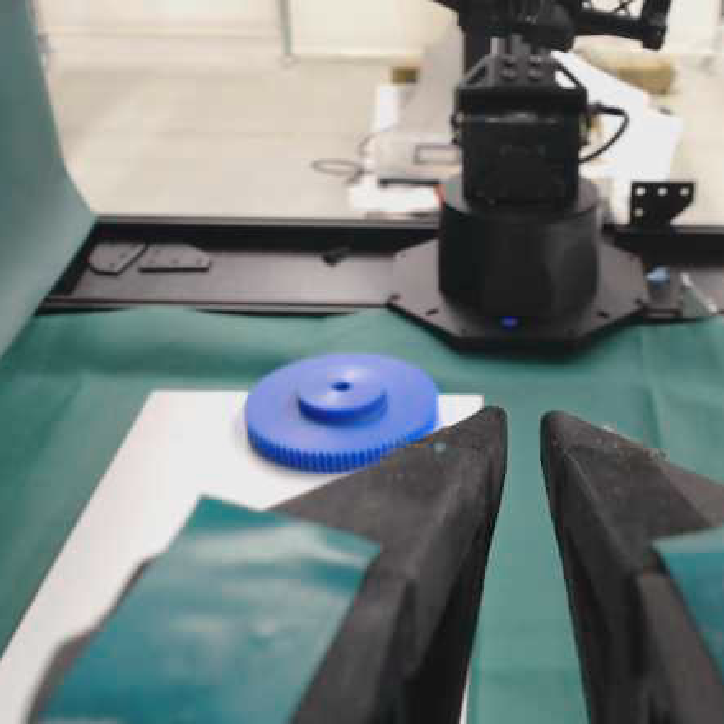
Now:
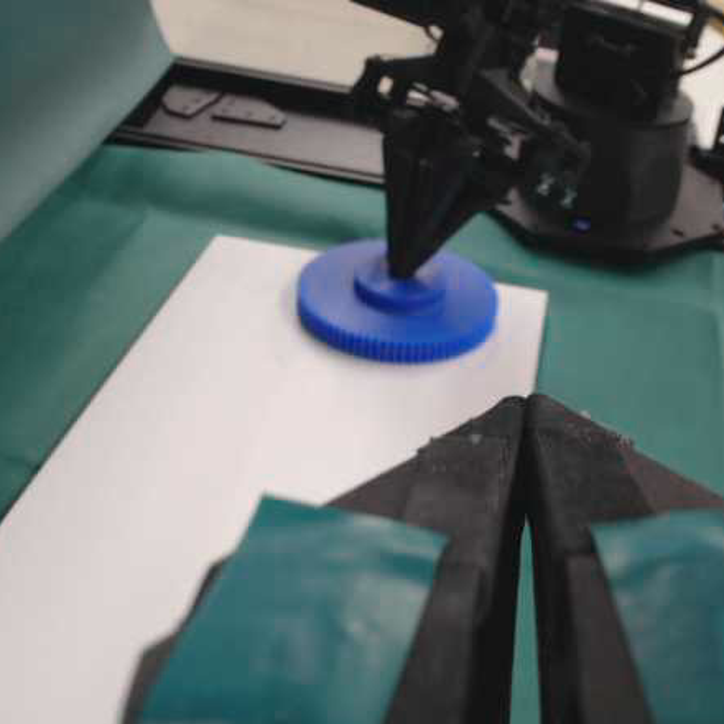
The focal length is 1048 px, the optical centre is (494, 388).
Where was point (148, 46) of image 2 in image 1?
[68, 209]
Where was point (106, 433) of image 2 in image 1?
[61, 612]
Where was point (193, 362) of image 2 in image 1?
[141, 524]
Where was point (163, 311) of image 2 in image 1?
[108, 477]
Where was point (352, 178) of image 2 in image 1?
[286, 311]
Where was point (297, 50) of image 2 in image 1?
[233, 171]
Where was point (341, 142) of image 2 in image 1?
[268, 274]
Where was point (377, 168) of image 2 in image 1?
[309, 297]
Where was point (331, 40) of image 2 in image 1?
[265, 156]
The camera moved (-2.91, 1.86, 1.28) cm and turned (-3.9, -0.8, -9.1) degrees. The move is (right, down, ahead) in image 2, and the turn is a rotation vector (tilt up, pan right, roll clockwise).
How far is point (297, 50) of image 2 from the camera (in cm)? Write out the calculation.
Match in image 1: (233, 171)
Lens distortion: small
Without the rotation = (233, 171) rotated by (3.9, 0.8, 9.1) degrees = (288, 58)
Shift in x = 288 - 297 = -9 px, too small to triangulate
Estimated depth ≈ 286.7 cm
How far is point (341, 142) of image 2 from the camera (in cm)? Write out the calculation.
Match in image 1: (268, 274)
Lens distortion: small
Without the rotation = (268, 274) rotated by (3.9, 0.8, 9.1) degrees = (308, 168)
Shift in x = 308 - 341 = -33 px
Pixels from centre = 308 - 494 = -186 px
Depth = (focal length × move right - pixels from centre × move ahead) / shift = (1048 × (-2.91) - (-186) × 1.28) / (-33) = (-3049.68 - (-238.08)) / (-33) = -2811.6 / (-33) = 85.2 cm
